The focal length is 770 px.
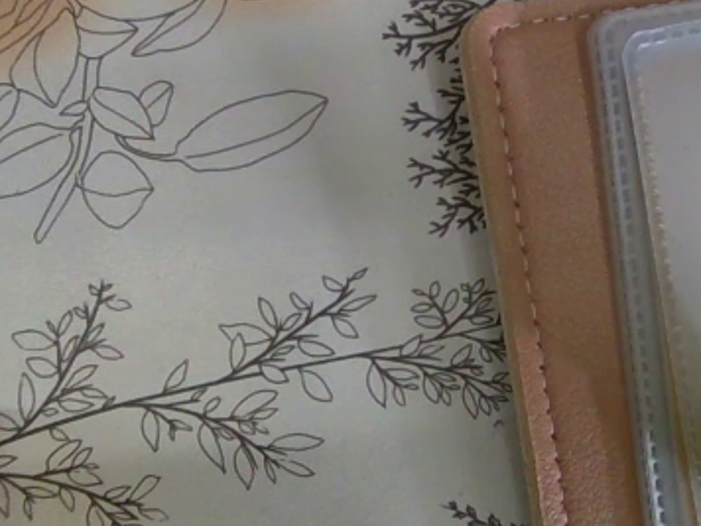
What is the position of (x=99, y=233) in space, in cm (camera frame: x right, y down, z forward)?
(-3.2, -0.4, 9.9)

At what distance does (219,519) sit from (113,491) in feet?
0.046

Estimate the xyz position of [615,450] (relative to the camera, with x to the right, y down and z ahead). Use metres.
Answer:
(0.033, 0.023, 0.098)

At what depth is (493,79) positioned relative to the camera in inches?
3.60

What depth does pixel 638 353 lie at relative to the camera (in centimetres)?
9.6

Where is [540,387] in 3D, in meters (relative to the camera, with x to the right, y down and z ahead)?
(0.024, 0.015, 0.097)

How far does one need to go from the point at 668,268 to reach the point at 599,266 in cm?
1.1

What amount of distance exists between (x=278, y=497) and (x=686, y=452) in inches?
2.06

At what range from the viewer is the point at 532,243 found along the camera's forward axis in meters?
0.094

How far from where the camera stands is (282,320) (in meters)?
0.101

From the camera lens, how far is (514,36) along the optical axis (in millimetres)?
91

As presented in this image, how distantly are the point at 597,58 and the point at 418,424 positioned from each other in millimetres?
52

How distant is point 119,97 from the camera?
9.8 centimetres

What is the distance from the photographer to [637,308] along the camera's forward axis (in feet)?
0.312

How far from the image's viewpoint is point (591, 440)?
0.320 feet

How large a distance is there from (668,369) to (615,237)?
0.018 metres

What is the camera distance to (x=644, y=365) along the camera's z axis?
0.097 m

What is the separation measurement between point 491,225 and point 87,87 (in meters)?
0.055
